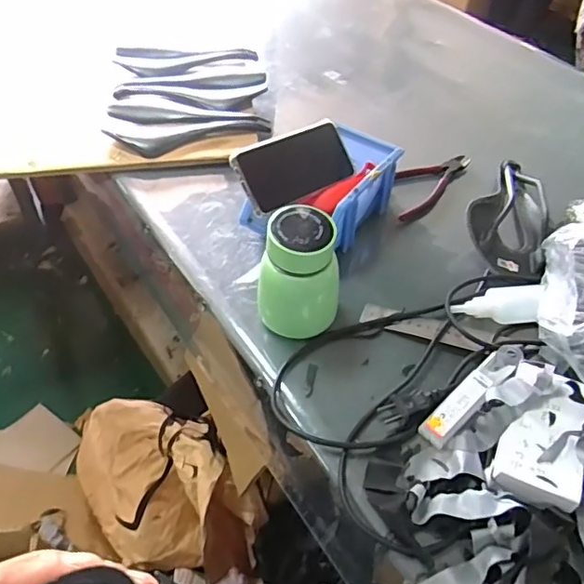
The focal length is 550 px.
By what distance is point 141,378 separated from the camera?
154.2cm

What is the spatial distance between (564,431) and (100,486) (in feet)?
3.343

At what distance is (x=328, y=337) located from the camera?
56.4cm

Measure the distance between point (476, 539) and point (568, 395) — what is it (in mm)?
160

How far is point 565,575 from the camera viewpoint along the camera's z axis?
0.401 meters

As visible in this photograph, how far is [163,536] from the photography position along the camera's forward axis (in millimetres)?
1088

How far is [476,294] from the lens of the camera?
0.593m

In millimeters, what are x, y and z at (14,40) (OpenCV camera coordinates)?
(-604, -547, 1200)

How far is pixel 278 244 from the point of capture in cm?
49.3

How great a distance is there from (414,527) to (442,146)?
22.77 inches

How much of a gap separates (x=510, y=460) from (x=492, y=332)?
0.154 m

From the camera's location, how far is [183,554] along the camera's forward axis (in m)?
1.099

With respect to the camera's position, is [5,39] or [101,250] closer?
[5,39]

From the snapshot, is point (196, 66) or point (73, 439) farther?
point (73, 439)

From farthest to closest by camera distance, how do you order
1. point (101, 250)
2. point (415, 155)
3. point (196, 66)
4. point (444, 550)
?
point (101, 250) → point (196, 66) → point (415, 155) → point (444, 550)

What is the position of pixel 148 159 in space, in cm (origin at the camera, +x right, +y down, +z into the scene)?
(-19.7, -18.2, 75.4)

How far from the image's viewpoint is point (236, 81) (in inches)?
34.11

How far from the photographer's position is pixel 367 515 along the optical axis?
0.447m

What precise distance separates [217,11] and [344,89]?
1.908 ft

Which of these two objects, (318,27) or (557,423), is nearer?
(557,423)

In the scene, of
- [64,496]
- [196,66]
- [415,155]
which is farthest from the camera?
[64,496]

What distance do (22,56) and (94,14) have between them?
0.266m

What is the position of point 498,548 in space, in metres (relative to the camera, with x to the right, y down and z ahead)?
(0.159, 0.198, 0.417)
